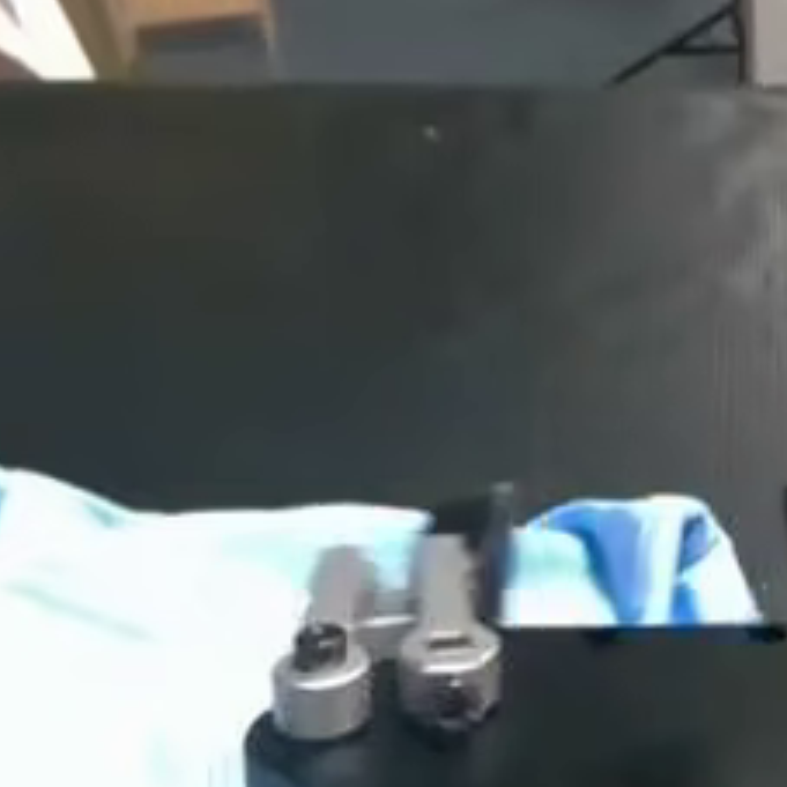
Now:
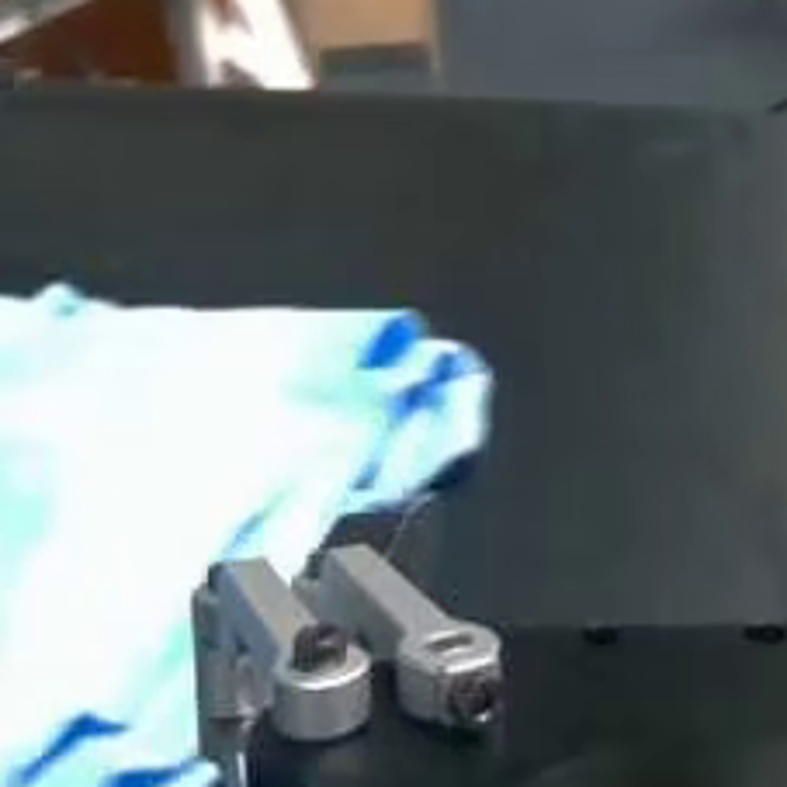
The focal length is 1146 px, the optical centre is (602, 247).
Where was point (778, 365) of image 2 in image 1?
[522, 442]
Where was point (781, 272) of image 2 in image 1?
[543, 299]
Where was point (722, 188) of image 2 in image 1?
[479, 186]
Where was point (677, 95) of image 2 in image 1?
[528, 60]
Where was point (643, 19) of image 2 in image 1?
out of view
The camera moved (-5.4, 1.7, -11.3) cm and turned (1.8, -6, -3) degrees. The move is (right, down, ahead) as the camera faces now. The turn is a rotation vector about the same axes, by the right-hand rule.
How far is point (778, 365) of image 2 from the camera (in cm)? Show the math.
In image 1: (522, 442)
Lens distortion: small
Without the rotation = (522, 442) rotated by (-1.8, 6, 3) degrees = (631, 477)
Disparity in x = 631 - 778 = -147 px
Pixels from centre = 631 - 602 = 29 px
Depth = (focal length * move right - pixels from centre * move ahead) / disparity = (1146 * (-5.4) - 29 * (-11.3)) / (-147) = (-6188.4 - (-327.7)) / (-147) = -5860.7 / (-147) = 39.9 cm
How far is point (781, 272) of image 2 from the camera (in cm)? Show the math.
In image 1: (543, 299)
Lens distortion: small
Without the rotation = (543, 299) rotated by (-1.8, 6, 3) degrees = (659, 335)
Disparity in x = 659 - 781 = -122 px
Pixels from centre = 659 - 602 = 57 px
Depth = (focal length * move right - pixels from centre * move ahead) / disparity = (1146 * (-5.4) - 57 * (-11.3)) / (-122) = (-6188.4 - (-644.1)) / (-122) = -5544.3 / (-122) = 45.4 cm
